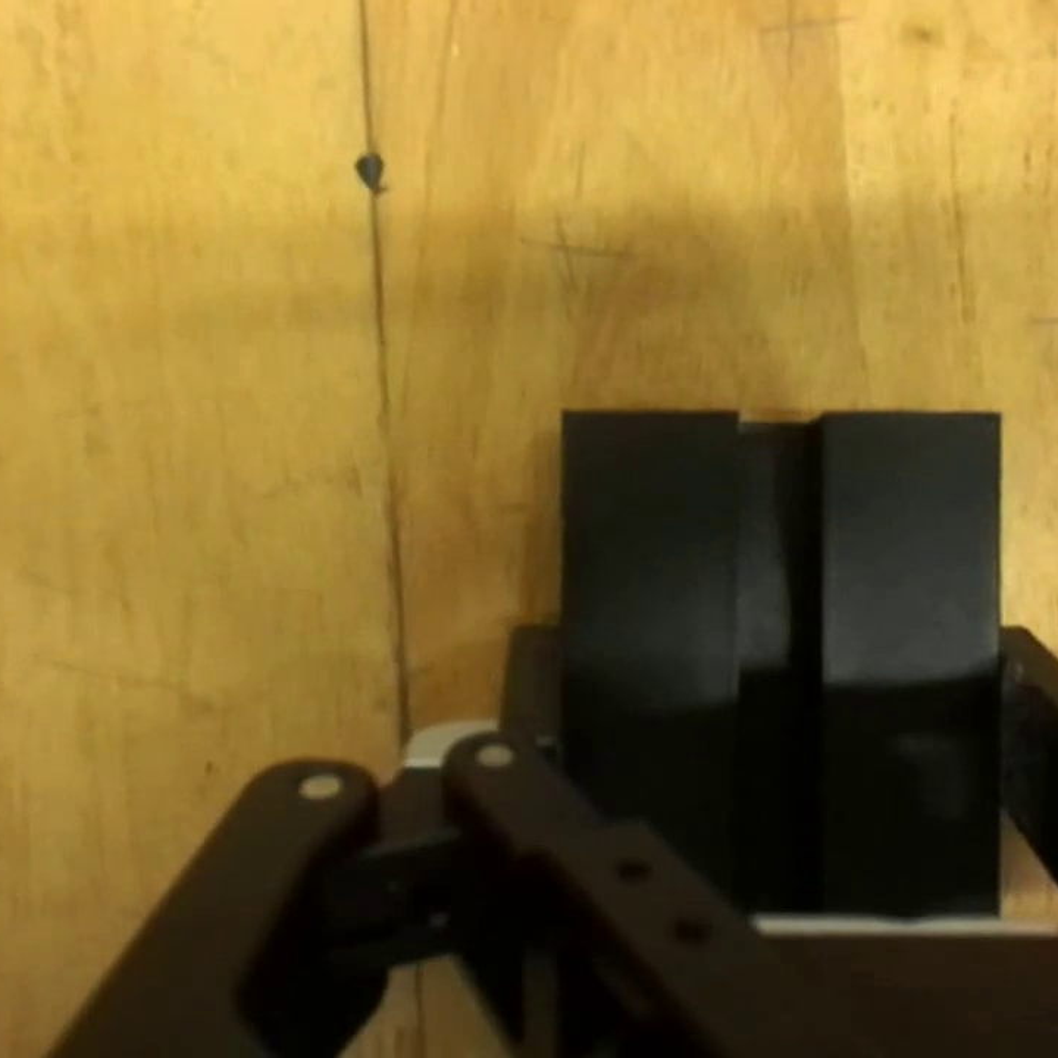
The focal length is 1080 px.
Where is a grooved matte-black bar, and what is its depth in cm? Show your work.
Pixel: (911, 465)
Endpoints: (823, 664), (997, 664)
Size in the image = 997 - 823 = 174 px
Actual size ~ 2.4 cm
Distance = focal length * actual size / size in the image = 1080 * 2.4 / 174 = 14.9 cm
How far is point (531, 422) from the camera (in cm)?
16.9
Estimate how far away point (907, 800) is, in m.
0.15
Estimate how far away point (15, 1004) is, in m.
0.16
